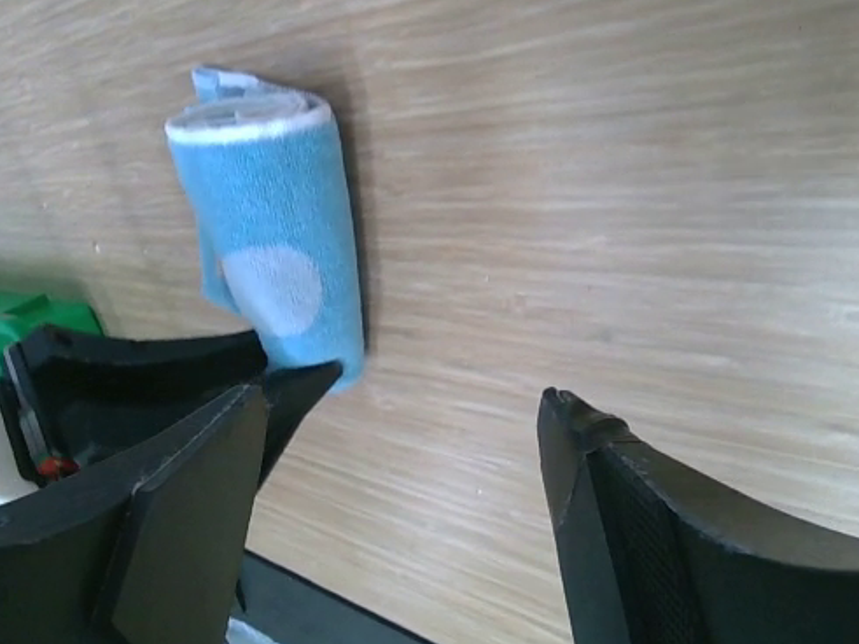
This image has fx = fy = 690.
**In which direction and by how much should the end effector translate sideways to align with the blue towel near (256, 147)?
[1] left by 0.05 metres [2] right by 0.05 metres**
[1]

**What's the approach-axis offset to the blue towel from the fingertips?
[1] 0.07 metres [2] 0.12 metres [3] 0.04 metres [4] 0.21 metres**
[2]

